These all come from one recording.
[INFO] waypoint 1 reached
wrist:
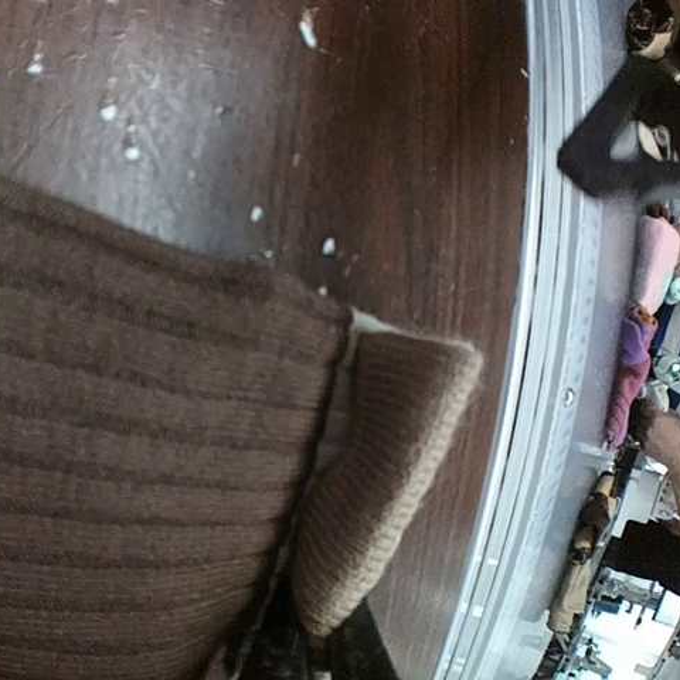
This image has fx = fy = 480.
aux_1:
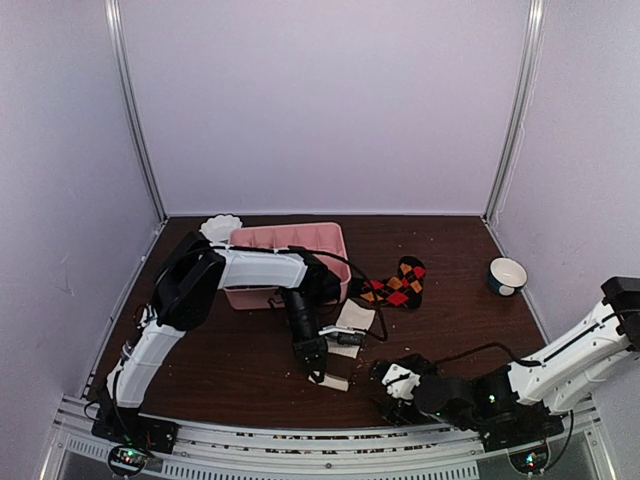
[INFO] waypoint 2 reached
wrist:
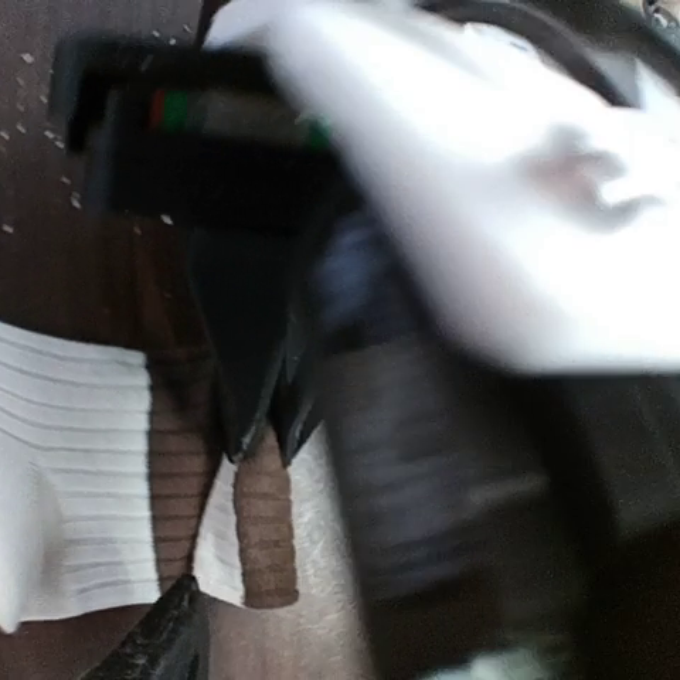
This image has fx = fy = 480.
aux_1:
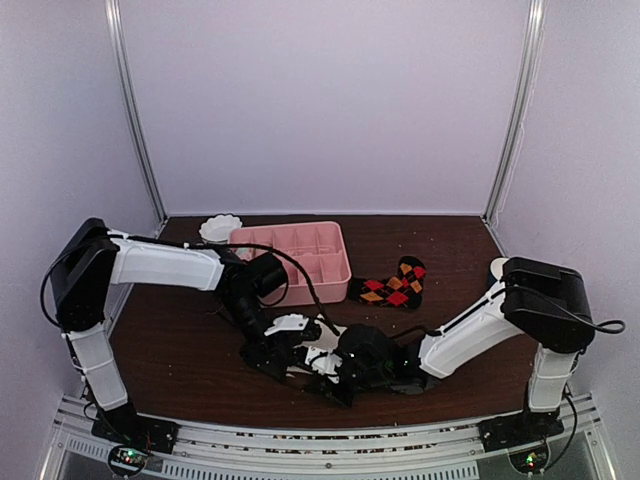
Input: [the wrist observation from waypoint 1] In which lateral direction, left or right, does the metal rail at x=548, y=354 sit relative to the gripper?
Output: Looks like right.
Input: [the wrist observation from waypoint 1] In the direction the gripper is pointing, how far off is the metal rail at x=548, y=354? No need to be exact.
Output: Approx. 12 centimetres.
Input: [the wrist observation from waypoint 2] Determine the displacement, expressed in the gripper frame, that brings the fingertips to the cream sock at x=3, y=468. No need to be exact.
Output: 9 centimetres left, 1 centimetre up and 3 centimetres forward to get there.
